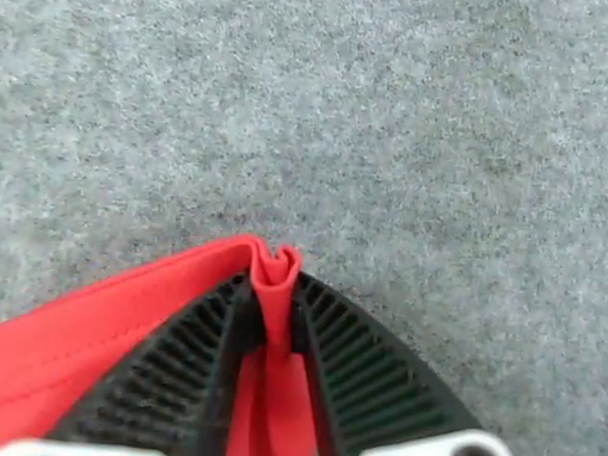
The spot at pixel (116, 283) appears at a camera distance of 14.6 cm.
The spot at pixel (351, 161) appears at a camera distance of 17.3 cm.
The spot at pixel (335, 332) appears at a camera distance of 11.3 cm.
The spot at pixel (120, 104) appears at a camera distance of 16.6 cm.
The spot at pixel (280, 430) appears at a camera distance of 14.6 cm.
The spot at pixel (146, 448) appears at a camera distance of 8.2 cm.
